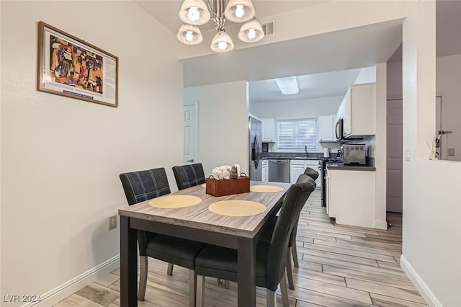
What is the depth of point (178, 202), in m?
1.482
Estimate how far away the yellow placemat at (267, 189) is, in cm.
192.0
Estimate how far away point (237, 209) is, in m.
1.314
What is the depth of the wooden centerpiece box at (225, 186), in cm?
170.2
